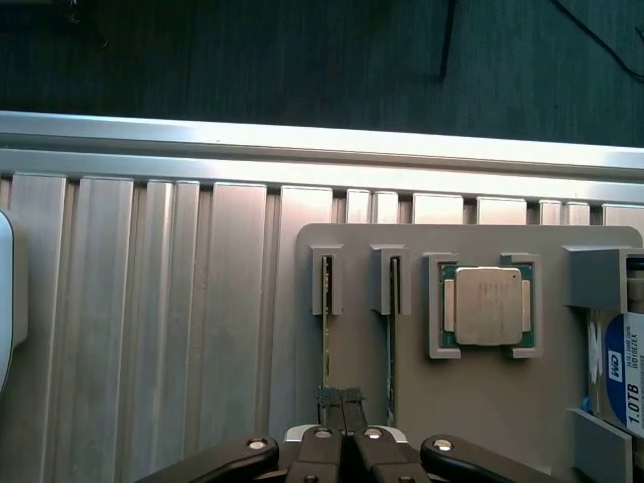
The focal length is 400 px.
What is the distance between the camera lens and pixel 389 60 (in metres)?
1.132

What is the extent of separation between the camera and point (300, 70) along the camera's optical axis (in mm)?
1114

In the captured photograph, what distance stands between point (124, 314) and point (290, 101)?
3.220 feet

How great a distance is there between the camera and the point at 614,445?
19.9cm

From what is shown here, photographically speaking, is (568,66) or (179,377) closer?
(179,377)

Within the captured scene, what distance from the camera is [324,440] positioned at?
0.302 feet

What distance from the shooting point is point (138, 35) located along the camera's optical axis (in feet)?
3.593

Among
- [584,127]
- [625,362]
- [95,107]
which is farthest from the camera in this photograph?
[584,127]

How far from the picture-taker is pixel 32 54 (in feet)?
3.528

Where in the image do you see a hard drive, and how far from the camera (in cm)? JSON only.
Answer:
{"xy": [624, 372], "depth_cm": 19.9}

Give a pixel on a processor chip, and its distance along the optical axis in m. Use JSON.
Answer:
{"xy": [488, 308], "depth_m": 0.217}

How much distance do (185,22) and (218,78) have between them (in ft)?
0.624

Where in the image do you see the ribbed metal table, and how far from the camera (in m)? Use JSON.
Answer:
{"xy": [151, 333], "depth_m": 0.233}

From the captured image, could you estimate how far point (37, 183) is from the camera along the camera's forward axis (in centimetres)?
23.4

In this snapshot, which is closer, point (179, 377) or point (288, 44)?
point (179, 377)

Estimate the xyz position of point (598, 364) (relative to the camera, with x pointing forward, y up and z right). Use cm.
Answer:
(21.7, -6.6, 15.4)

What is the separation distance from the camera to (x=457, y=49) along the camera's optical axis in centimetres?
114.8

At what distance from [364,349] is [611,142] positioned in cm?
129.6

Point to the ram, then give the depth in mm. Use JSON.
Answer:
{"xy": [327, 333], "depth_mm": 217}

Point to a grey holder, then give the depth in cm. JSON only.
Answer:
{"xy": [484, 401], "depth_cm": 22.8}

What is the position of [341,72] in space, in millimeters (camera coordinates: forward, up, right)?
(1121, 492, 58)

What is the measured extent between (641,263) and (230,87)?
3.576 feet
